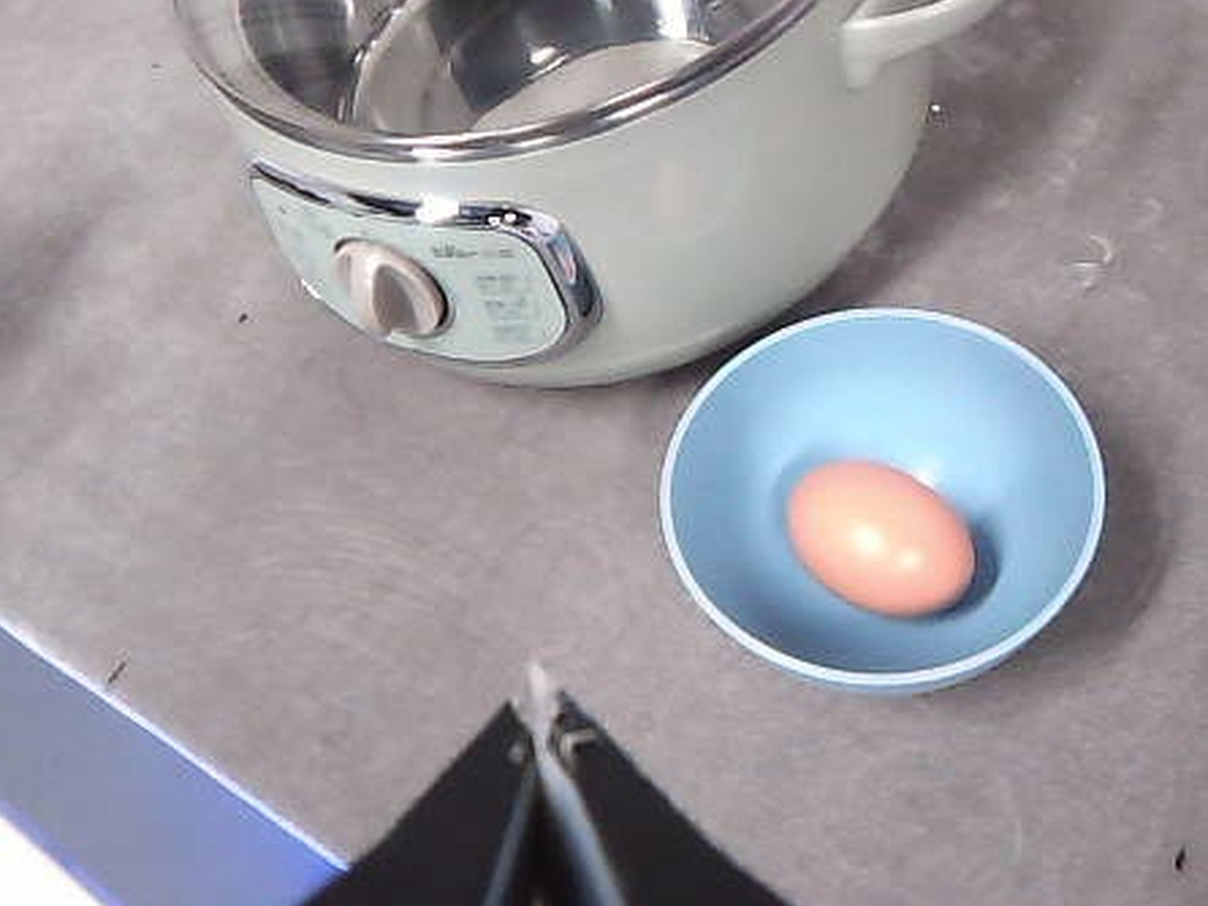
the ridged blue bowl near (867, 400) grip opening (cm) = 12
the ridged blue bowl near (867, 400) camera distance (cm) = 39
